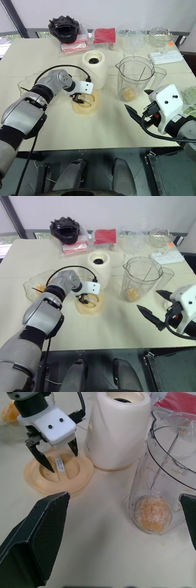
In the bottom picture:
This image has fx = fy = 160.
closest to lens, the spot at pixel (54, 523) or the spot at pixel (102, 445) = the spot at pixel (54, 523)
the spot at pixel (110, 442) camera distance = 12.4 in
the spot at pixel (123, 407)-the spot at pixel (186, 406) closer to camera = the spot at pixel (123, 407)
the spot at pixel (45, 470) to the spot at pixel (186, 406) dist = 19.6 in
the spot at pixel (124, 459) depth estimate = 14.2 in
